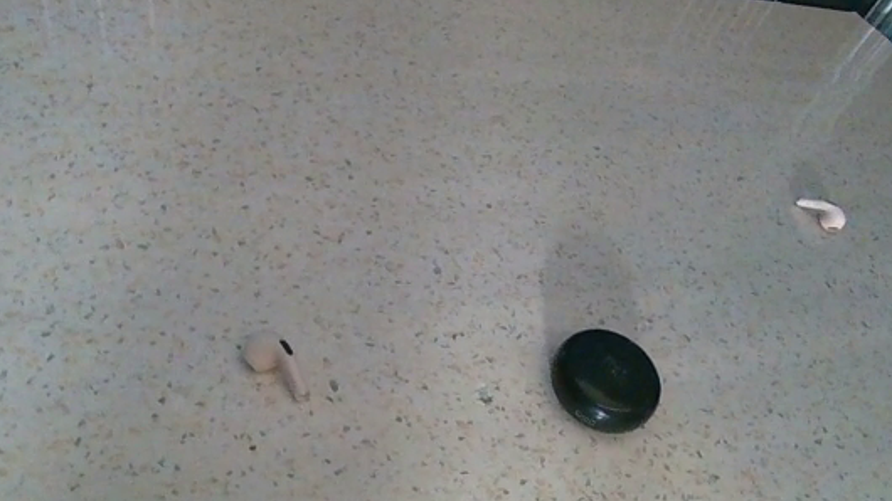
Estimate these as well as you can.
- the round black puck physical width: 48 mm
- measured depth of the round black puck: 279 mm
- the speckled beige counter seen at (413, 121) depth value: 393 mm
